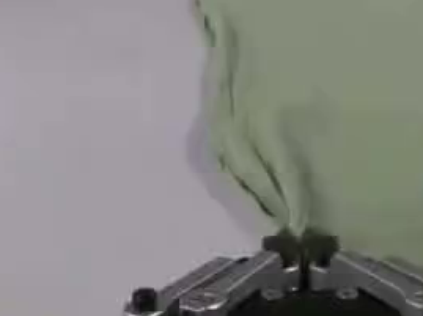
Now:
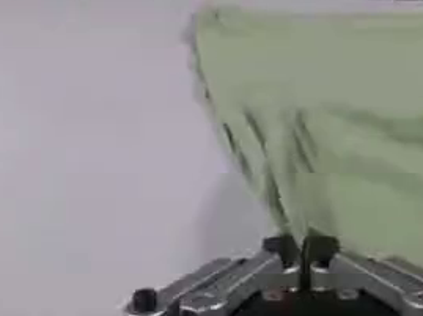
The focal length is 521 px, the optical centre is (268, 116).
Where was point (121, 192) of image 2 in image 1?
[145, 117]
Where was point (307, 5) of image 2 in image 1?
out of view
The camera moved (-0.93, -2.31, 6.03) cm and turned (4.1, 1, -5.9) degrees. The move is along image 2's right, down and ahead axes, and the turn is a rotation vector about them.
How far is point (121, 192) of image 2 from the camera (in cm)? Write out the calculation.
Same point in image 1: (145, 117)
Lens distortion: small
With the camera's turn undone = (145, 117) rotated by (-4.1, -1, 5.9) degrees = (134, 141)
Parallax in y = 141 − 192 = -51 px
Pixels from centre = 141 − 116 = 25 px
Depth = (focal length × move down − pixels from centre × move ahead) ÷ parallax = (521 × (-2.31) − 25 × 6.03) ÷ (-51) = (-1203.51 − 150.75) ÷ (-51) = -1354.26 ÷ (-51) = 26.6 cm
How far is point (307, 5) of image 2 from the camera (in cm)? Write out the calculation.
Same point in image 1: out of view, so can't triangulate
Depth ≈ 53.0 cm
